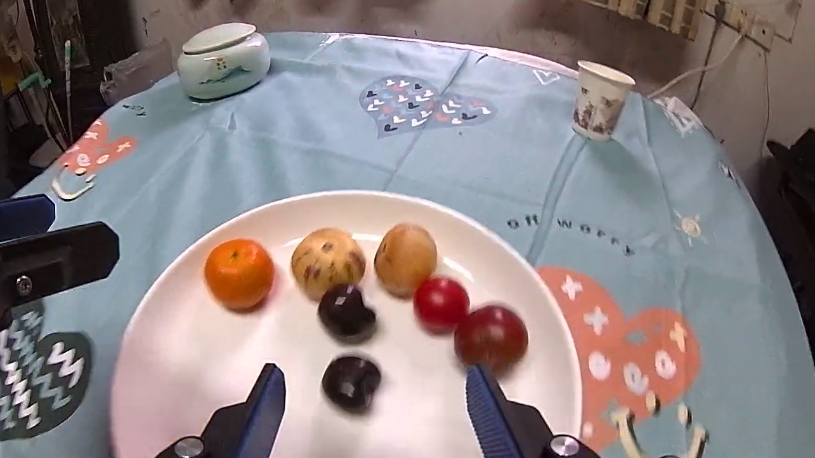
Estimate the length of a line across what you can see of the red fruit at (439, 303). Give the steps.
True size ~ 3.2 cm
Edges: (422, 325), (458, 282)
Size in pixels = sqrt((458 - 422)**2 + (325 - 282)**2) = 56 px
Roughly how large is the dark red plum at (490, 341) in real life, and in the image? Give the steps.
True size ~ 3.5 cm
Edges: (471, 365), (514, 312)
Size in pixels = sqrt((514 - 471)**2 + (365 - 312)**2) = 68 px
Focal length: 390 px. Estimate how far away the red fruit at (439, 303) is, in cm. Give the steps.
Depth = focal length * true size / size in pixels = 390 * 3.2 / 56 = 22.3 cm
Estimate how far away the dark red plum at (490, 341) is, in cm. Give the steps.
Depth = focal length * true size / size in pixels = 390 * 3.5 / 68 = 20.1 cm
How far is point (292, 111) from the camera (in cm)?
42.7
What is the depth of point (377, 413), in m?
0.20
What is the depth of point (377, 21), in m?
0.98
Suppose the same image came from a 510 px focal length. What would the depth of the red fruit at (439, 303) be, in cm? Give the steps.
Depth = focal length * true size / size in pixels = 510 * 3.2 / 56 = 29.1 cm
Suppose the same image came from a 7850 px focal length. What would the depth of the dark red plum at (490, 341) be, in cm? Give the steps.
Depth = focal length * true size / size in pixels = 7850 * 3.5 / 68 = 404.0 cm
